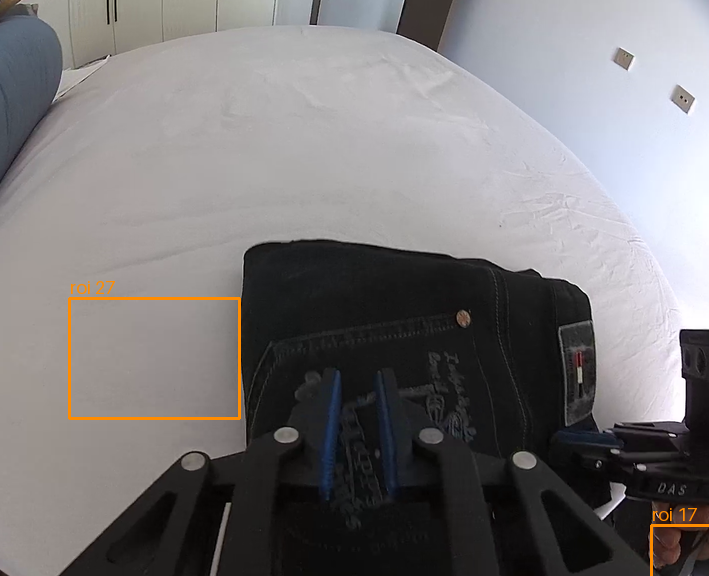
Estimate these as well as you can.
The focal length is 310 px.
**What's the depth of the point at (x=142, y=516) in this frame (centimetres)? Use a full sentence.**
The point at (x=142, y=516) sits 4.3 cm from the camera.

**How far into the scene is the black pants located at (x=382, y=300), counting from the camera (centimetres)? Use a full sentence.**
The distance between the lens and the black pants located at (x=382, y=300) is 17.4 cm.

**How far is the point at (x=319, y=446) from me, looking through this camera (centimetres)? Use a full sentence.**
From the viewpoint of this photo, the point at (x=319, y=446) is 7.7 cm away.

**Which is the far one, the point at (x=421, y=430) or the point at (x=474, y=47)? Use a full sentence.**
Of the point at (x=421, y=430) and the point at (x=474, y=47), the one sitting further away is the point at (x=474, y=47).

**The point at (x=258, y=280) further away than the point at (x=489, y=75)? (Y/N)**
N

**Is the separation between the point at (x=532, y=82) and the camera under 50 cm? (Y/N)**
N

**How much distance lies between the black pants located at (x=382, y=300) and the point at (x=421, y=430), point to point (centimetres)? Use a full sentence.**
The segment joining the black pants located at (x=382, y=300) and the point at (x=421, y=430) has a length of 10.0 cm.

